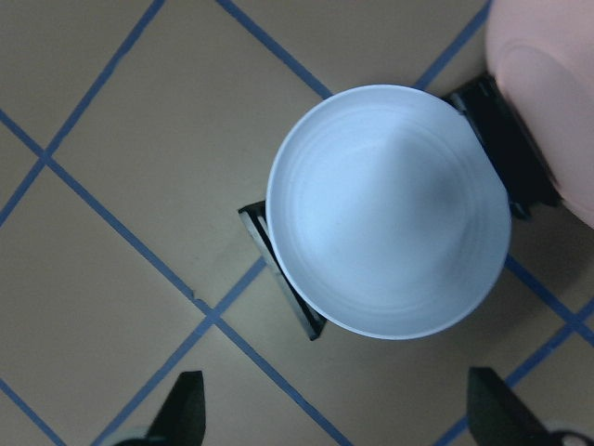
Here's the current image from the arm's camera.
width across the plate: 184 mm.
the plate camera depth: 381 mm.
